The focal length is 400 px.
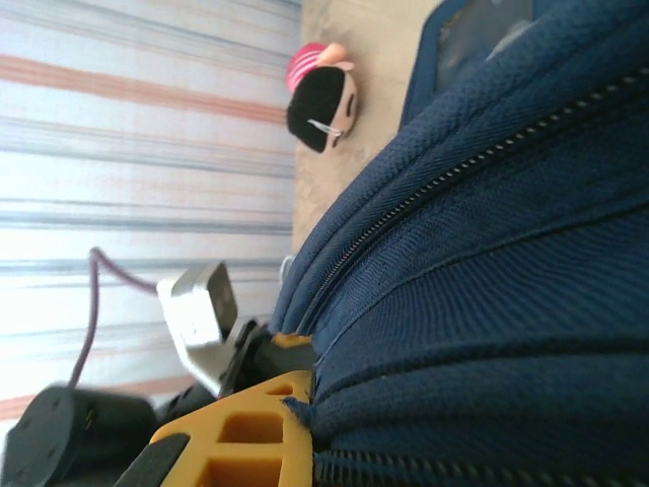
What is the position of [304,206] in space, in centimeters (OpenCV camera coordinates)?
(-3.1, -6.2, 71.4)

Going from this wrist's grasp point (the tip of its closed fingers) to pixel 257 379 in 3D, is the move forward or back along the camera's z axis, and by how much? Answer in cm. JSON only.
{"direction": "forward", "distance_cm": 15.5}

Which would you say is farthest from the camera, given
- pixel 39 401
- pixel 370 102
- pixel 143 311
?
pixel 143 311

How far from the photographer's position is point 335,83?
0.520 m

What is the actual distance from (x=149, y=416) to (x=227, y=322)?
3.07 inches

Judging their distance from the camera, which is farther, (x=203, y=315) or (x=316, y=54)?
(x=316, y=54)

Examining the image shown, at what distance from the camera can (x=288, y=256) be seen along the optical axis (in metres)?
0.827

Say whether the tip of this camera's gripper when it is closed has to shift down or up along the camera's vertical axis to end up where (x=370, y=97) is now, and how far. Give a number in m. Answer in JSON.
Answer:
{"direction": "up", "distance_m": 0.228}

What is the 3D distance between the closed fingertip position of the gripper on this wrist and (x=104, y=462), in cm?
19.9

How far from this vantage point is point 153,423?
0.830 ft

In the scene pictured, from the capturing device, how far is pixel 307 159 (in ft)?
2.323

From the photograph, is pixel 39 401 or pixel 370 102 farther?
pixel 370 102

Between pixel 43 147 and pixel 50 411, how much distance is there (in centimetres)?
53.8

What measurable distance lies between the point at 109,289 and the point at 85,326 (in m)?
0.070

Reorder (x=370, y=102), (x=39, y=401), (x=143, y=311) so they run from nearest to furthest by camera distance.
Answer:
(x=39, y=401) < (x=370, y=102) < (x=143, y=311)

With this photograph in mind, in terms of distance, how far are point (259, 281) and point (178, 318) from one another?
570mm

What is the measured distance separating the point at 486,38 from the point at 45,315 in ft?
2.364

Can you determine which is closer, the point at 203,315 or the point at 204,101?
the point at 203,315

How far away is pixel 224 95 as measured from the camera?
74.1 centimetres

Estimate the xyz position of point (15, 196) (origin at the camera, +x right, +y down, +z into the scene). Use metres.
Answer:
(-0.470, -0.069, 0.607)

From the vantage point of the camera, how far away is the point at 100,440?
0.726 feet

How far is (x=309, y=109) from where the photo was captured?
20.80 inches

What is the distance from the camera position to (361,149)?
561 millimetres

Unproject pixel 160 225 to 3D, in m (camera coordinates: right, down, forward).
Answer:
(-0.287, -0.027, 0.709)

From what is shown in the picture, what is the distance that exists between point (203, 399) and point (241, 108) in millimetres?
617

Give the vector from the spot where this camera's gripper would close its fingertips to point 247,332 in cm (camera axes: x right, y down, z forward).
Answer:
(-5.9, 3.8, 22.1)

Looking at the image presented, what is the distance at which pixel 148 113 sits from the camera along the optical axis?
68.2 centimetres
